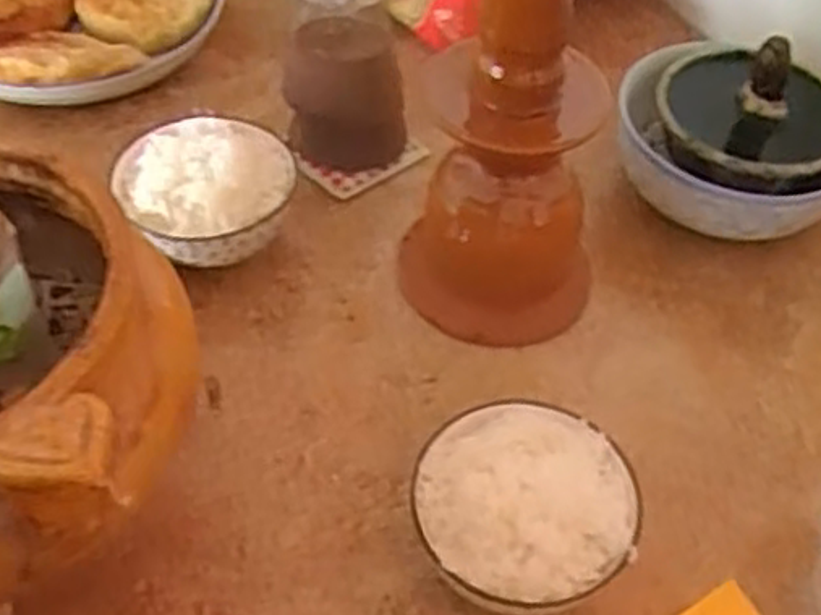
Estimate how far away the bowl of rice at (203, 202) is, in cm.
49.7
